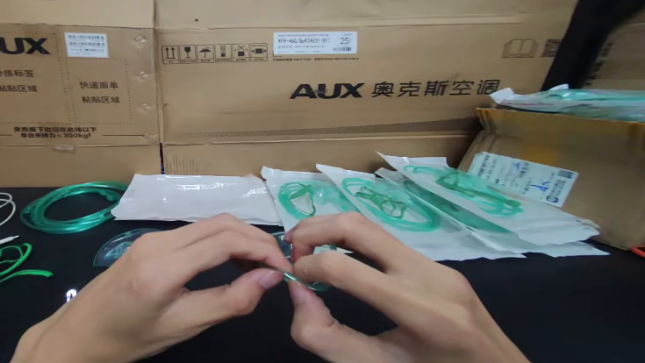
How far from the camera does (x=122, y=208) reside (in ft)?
1.19

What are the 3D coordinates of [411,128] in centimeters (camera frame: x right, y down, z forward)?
(16.1, -14.1, 61.3)

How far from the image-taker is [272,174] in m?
0.55

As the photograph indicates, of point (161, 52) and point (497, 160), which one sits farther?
point (497, 160)

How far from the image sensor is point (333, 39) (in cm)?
45.6

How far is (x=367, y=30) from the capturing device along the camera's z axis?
468 millimetres

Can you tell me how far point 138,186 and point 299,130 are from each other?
328 millimetres

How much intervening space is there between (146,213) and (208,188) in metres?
0.14

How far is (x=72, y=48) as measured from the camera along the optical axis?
0.29 m

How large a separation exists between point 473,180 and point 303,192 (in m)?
0.29

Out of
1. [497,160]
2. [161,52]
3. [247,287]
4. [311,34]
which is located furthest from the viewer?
[497,160]

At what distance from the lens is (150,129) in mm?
424

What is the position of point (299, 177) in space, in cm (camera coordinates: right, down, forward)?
(-4.4, -1.1, 57.3)

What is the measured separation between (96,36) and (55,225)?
15.45 inches

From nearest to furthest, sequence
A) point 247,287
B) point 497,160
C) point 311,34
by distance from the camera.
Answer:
point 247,287 → point 311,34 → point 497,160

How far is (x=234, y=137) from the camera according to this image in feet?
1.61

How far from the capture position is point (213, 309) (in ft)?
0.49

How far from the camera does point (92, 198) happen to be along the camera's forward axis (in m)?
0.39

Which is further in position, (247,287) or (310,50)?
(310,50)

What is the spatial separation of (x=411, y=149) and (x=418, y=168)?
2.12 inches

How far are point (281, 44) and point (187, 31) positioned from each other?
0.531ft

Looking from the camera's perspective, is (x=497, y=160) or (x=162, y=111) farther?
(x=497, y=160)

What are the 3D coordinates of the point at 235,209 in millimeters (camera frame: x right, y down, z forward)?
(-129, 60, 429)
